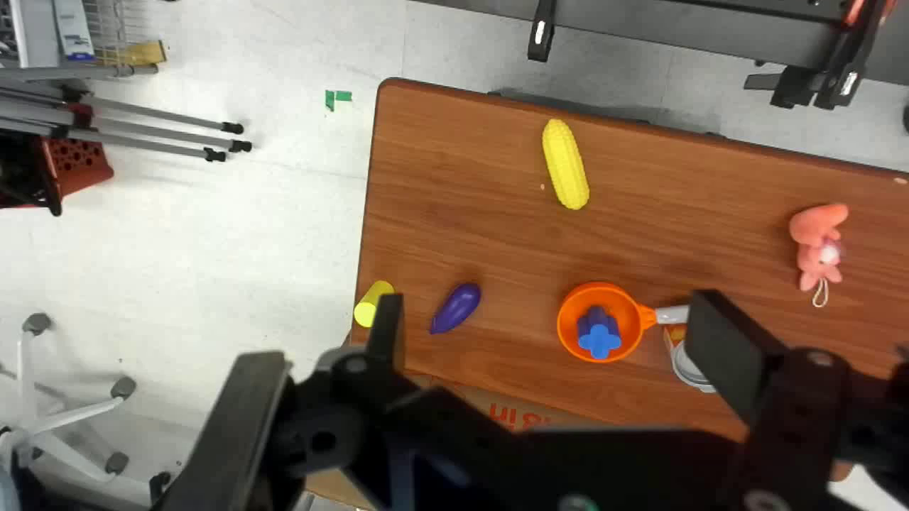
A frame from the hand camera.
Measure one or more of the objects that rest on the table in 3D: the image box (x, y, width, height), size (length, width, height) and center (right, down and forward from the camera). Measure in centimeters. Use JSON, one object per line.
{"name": "pink plush toy", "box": [790, 204, 59, 88], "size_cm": [8.9, 4.6, 2.4], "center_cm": [35.8, -0.6, 51.5]}
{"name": "yellow toy corn", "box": [543, 119, 46, 91], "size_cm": [9.0, 3.3, 2.7], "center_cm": [11.4, -9.4, 53.6]}
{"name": "purple toy eggplant", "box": [430, 283, 51, 51], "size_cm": [8.2, 3.2, 3.0], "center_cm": [0.1, 6.2, 62.0]}

